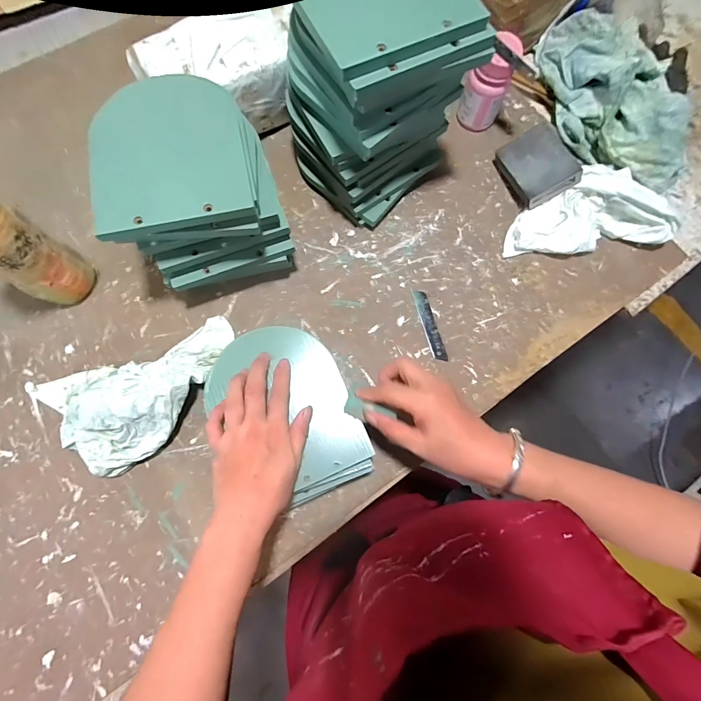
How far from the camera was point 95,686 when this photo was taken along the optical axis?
0.362 metres

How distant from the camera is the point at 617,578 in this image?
185 millimetres

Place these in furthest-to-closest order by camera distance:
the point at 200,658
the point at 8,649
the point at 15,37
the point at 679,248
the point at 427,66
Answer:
the point at 15,37 > the point at 679,248 > the point at 8,649 > the point at 427,66 > the point at 200,658

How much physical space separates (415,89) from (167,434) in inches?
17.96

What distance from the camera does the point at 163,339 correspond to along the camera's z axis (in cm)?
45.4

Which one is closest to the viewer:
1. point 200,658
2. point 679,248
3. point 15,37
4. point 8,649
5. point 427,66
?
point 200,658

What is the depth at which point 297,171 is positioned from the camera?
521 millimetres

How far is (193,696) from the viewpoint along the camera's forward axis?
0.225 metres

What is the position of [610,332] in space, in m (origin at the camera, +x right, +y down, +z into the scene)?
(1.060, -0.075, 1.425)

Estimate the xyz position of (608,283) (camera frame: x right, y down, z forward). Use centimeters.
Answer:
(35.9, -9.3, 48.5)

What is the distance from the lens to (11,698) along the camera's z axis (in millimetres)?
363

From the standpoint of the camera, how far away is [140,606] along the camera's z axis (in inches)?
14.91

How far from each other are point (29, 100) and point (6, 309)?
0.344 meters

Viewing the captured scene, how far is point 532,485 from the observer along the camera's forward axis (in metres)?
0.300

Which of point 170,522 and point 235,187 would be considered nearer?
point 235,187

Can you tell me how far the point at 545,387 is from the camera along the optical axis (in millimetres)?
1372

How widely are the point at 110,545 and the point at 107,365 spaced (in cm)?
21.1

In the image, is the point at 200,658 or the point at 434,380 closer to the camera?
the point at 200,658

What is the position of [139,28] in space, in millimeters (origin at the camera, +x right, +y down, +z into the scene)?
(-337, -515, 558)

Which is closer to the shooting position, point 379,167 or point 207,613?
point 207,613

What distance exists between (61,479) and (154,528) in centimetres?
12.8

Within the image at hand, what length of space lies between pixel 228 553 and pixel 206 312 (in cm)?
29.8

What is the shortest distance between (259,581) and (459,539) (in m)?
0.274
